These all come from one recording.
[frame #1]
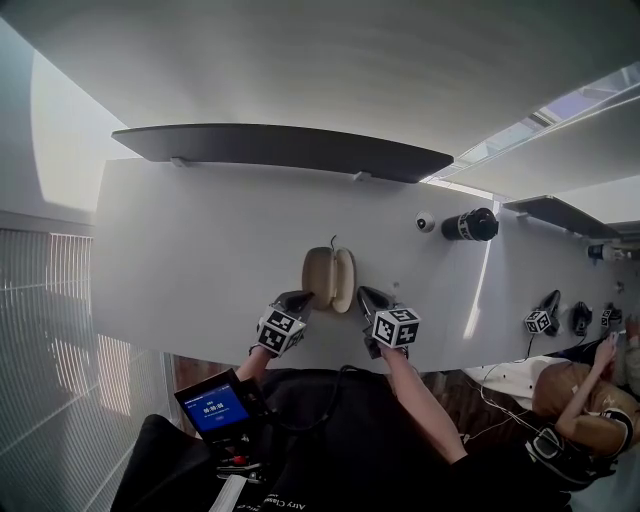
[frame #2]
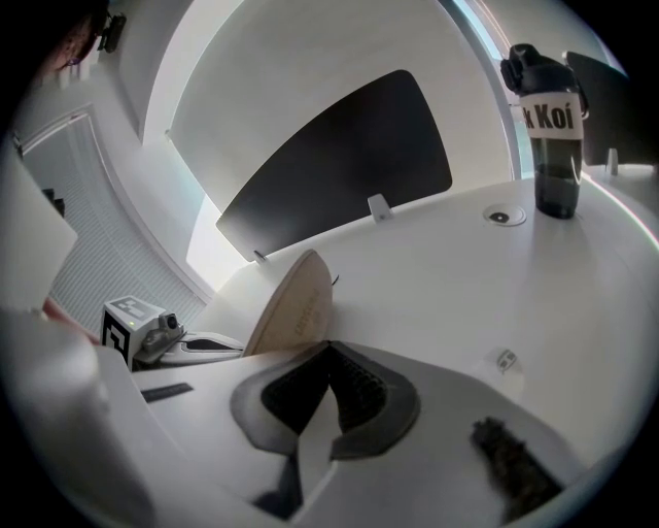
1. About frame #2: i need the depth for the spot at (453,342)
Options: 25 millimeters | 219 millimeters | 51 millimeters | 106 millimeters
106 millimeters
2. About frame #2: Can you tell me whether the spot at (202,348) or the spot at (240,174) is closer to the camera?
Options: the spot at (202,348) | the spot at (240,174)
the spot at (202,348)
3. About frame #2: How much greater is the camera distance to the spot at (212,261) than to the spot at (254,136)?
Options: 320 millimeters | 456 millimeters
320 millimeters
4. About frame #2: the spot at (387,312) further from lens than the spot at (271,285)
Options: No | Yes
No
